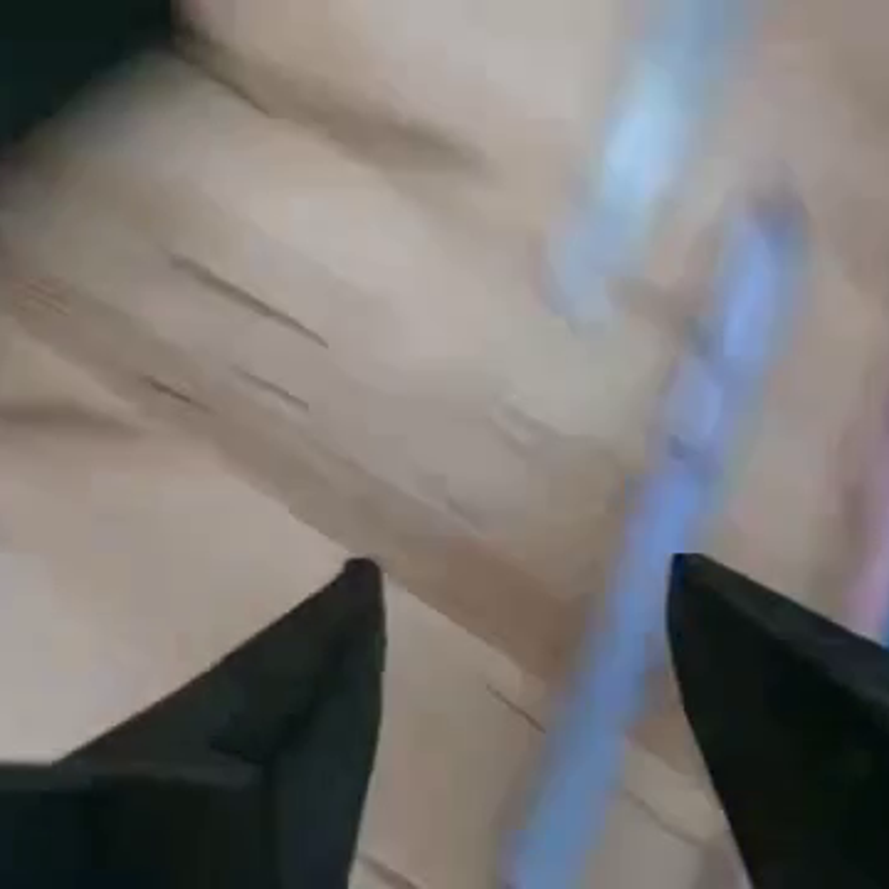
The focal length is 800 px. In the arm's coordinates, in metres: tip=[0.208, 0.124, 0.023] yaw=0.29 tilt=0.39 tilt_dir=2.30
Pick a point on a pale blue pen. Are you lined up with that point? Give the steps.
Pale blue pen: pixel (739, 324)
Spot straight below the gripper: (546, 550)
Gap right in the image ≈ 0.034 m
Gap up in the image ≈ 0.040 m
Image right, in the arm's axes = (cos(yaw), sin(yaw)) = (cos(0.29), sin(0.29)) = (0.958, 0.286)
Image up, in the arm's axes = (-sin(yaw), cos(yaw)) = (-0.286, 0.958)
Move = gap right · image right + gap up · image up = 0.034 · (0.958, 0.286) + 0.040 · (-0.286, 0.958) = (0.021, 0.048) m
Goal = tip + move = (0.208, 0.124) + (0.021, 0.048) = (0.229, 0.172) m
Length of the move = √(0.021² + 0.048²) = 0.052 m
Lined up (within 0.02 m)? 0.052 ≥ 0.02, so no
